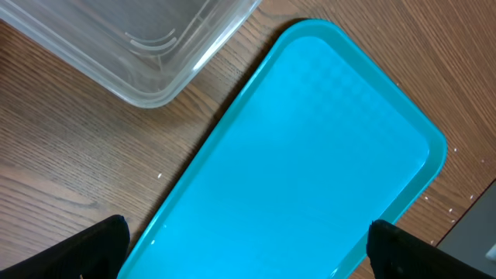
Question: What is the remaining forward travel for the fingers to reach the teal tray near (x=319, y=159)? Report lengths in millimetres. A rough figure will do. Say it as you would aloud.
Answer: two hundred one millimetres

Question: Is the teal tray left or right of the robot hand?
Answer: right

